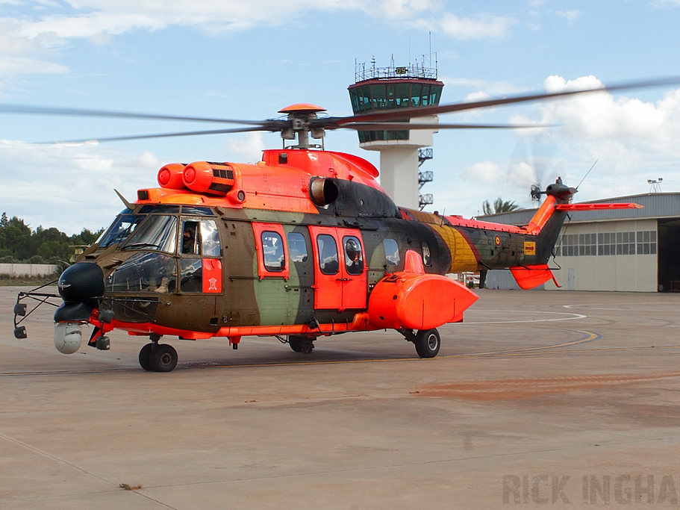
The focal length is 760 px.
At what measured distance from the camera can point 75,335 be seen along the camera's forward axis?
12008mm

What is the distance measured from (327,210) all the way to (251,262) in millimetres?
2472

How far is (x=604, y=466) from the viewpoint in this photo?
677cm

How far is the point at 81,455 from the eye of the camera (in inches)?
279

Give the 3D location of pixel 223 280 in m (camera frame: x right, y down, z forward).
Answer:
(-2.05, 0.45, 13.37)

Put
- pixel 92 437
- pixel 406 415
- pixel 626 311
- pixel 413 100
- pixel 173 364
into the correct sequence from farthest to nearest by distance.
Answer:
1. pixel 413 100
2. pixel 626 311
3. pixel 173 364
4. pixel 406 415
5. pixel 92 437

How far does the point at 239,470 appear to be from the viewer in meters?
6.64

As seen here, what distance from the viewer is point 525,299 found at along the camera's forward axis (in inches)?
1970

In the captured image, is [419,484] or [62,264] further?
[62,264]

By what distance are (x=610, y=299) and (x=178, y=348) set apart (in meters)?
35.4

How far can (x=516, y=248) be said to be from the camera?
20857mm

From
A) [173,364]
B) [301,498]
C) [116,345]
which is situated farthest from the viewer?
[116,345]

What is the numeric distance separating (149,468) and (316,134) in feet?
31.1

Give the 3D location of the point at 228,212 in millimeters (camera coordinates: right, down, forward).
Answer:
(-2023, -769, 13744)

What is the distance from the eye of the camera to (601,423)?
8.77 m

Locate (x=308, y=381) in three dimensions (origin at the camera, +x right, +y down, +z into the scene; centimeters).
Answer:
(-51, 205, 1242)

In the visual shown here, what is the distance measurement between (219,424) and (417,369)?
6.14 meters

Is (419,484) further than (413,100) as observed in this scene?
No

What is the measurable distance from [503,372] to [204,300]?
5.41m

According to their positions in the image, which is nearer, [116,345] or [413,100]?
[116,345]

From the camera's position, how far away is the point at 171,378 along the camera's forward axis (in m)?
12.5

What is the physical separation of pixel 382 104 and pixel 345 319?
139 ft

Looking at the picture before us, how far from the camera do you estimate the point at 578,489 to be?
606 centimetres
